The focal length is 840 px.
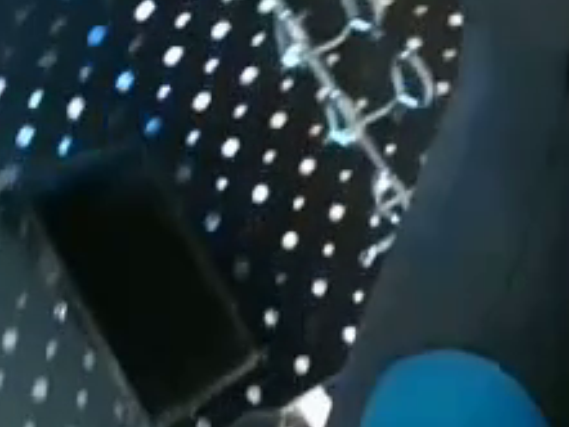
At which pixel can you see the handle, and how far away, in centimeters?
(544, 356), 6.5 centimeters

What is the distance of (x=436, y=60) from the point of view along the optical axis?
0.397 m

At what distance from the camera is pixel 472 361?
0.066 metres

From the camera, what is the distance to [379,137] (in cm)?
38.8

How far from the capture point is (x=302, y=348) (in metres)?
0.366

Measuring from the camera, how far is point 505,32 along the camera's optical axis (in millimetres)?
74

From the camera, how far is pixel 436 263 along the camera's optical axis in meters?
0.072

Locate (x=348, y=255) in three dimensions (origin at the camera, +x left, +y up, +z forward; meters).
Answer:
(-0.029, -0.019, 0.374)

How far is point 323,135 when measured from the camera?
0.389 meters

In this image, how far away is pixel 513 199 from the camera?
0.226ft
